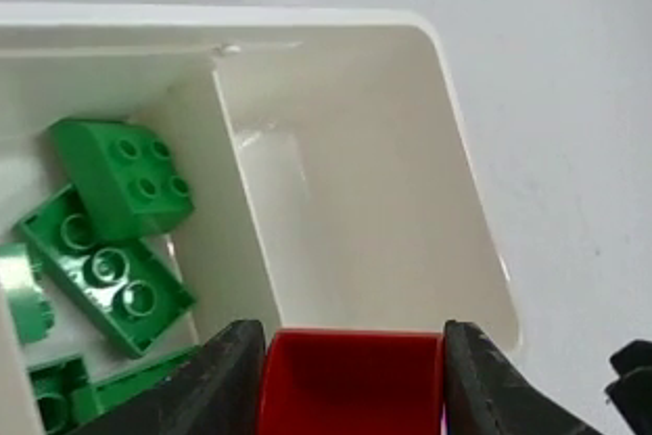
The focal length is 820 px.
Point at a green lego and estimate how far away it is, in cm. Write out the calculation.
Position in the image: (134, 195)
Edge pixels: (100, 121), (152, 233)
Apparent size = √((152 − 100)² + (233 − 121)²) = 123 px
Physical size ≈ 4.3 cm
Distance = focal length × physical size ÷ apparent size = 820 × 4.3 ÷ 123 = 28.7 cm
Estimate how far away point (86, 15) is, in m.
0.226
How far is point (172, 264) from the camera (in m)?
0.314
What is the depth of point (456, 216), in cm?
32.2
